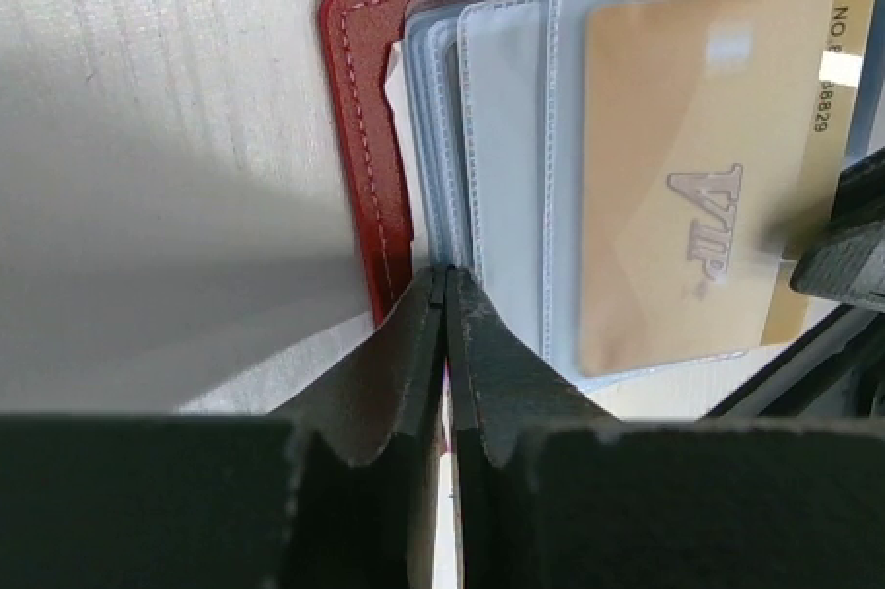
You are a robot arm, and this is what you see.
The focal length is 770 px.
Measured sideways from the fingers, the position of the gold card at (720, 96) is 2.0 in to the right.
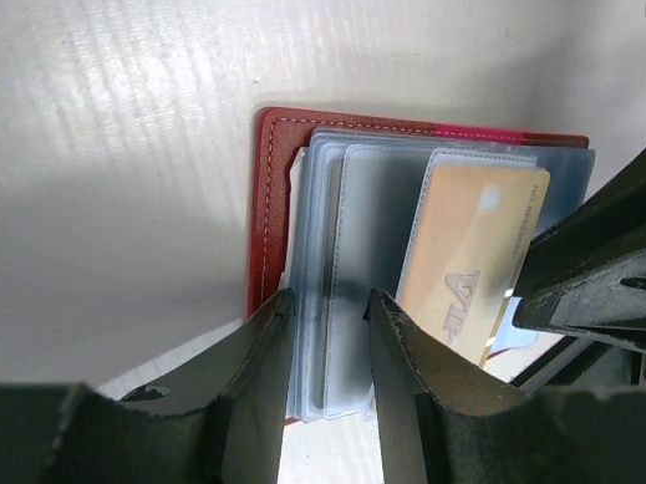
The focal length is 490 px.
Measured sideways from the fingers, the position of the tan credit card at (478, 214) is 1.8 in to the right.
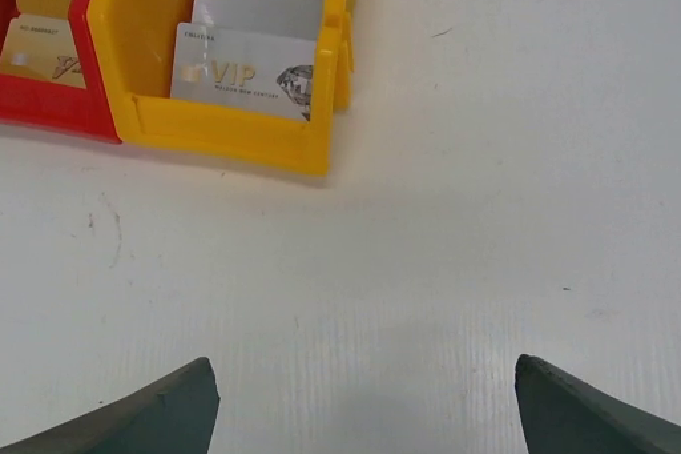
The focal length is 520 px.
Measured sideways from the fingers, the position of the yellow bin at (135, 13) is 4.8 in to the left.
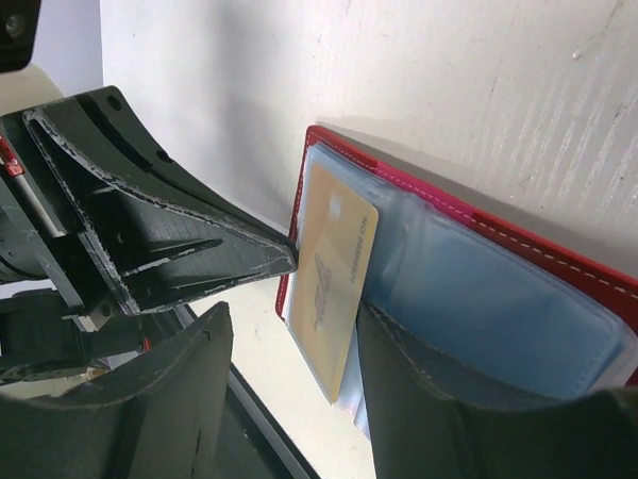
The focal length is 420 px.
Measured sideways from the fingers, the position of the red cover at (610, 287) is 2.9 in to the right.
